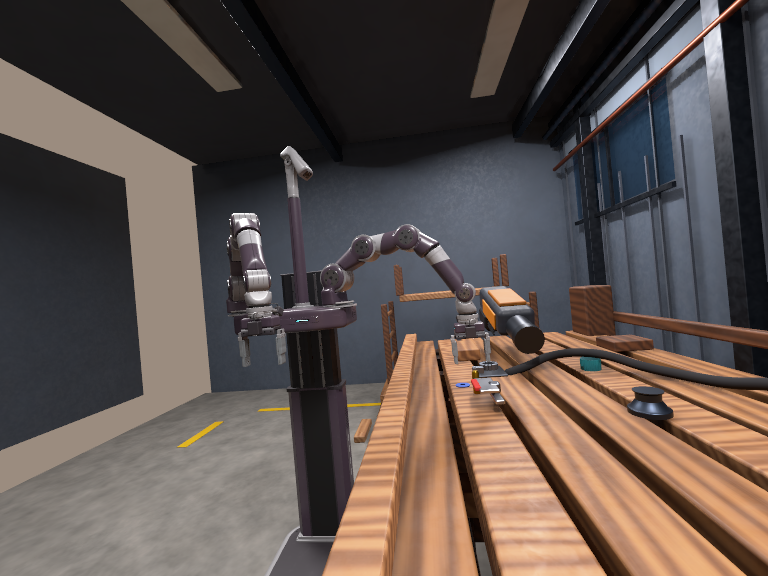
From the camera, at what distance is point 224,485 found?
243.3 centimetres

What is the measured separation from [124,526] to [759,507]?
288.3 cm

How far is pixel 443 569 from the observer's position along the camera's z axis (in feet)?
1.588

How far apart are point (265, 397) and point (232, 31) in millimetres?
3978

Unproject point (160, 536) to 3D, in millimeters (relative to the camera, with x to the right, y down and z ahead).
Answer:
(-1283, 1427, 1946)

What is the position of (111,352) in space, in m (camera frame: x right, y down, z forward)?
(-3.869, 0.916, 4.814)

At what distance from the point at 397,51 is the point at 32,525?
4.407 meters

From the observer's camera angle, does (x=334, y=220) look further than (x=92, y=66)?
Yes

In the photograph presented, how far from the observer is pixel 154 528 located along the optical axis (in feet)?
6.636

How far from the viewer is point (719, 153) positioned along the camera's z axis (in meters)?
2.022

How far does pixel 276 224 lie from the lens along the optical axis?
492.2 centimetres

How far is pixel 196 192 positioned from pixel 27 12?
9.214 feet

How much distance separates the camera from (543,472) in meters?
0.796

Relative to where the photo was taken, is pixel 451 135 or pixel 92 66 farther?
pixel 451 135

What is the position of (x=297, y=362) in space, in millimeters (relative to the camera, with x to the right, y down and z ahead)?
(-375, 323, 1471)

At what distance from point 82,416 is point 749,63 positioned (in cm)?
700.5

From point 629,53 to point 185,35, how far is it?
11.378 feet

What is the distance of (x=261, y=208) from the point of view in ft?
16.231

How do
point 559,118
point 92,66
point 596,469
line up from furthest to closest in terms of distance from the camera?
point 559,118, point 92,66, point 596,469

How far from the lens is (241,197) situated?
16.344 ft

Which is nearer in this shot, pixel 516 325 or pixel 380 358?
pixel 516 325

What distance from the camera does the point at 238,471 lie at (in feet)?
8.584

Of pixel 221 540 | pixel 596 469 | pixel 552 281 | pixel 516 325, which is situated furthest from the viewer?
pixel 552 281
